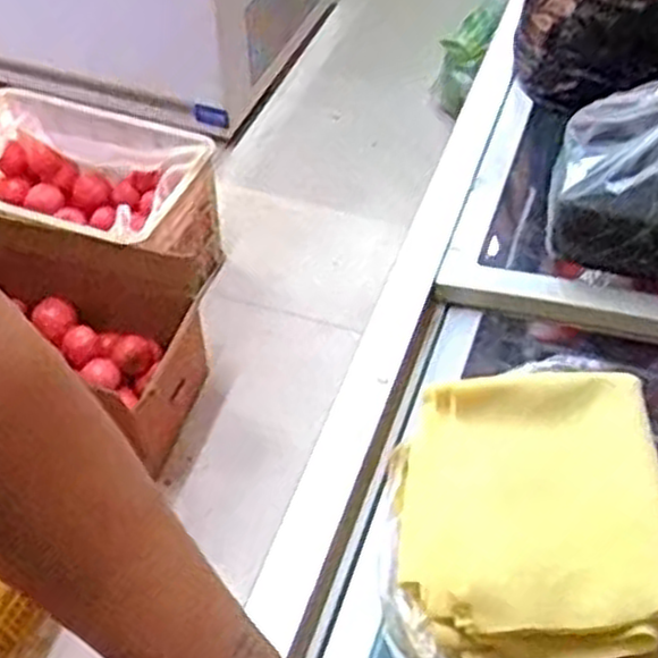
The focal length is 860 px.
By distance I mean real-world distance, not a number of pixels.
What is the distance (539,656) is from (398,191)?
6.412ft

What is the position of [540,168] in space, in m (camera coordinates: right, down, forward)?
(0.232, -0.173, 0.960)

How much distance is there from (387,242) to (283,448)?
2.401 ft

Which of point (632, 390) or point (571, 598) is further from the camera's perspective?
point (632, 390)

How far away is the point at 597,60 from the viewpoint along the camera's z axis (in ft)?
2.945

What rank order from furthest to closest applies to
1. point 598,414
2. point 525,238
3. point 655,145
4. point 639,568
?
point 525,238 > point 655,145 > point 598,414 > point 639,568

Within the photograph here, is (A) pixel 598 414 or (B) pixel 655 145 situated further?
(B) pixel 655 145

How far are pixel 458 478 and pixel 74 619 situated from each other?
0.911ft

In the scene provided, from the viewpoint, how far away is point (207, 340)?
1.842 m

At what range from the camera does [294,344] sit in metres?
1.920

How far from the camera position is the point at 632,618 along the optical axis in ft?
1.508

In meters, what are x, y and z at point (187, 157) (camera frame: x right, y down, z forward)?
(-0.301, -0.362, 1.901)

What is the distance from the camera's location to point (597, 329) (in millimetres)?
752

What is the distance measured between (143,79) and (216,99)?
271mm

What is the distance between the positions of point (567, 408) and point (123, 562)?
31.7cm

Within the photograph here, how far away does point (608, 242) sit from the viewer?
0.734 m

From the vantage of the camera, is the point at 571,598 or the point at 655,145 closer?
the point at 571,598

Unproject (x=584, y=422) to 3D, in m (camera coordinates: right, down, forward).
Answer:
(0.171, 0.063, 0.565)

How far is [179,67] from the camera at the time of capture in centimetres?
246.3

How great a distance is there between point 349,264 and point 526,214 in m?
1.327

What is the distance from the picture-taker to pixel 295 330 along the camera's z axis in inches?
76.29

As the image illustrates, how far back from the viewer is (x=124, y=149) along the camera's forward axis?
201.2cm

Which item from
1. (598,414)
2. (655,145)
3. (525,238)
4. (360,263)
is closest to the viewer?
(598,414)
